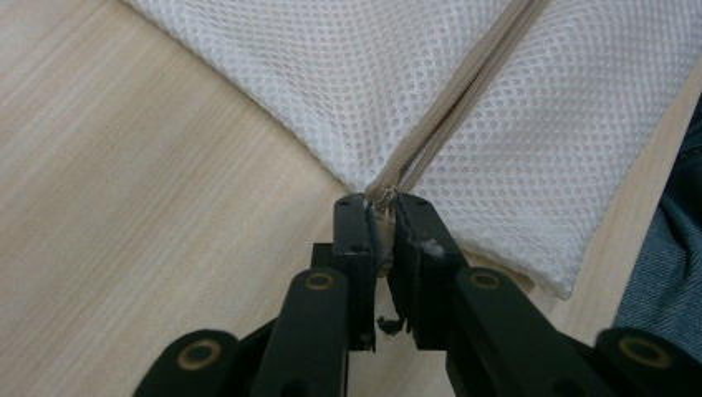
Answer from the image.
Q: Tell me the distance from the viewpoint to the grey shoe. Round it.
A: not in view
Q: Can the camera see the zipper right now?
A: yes
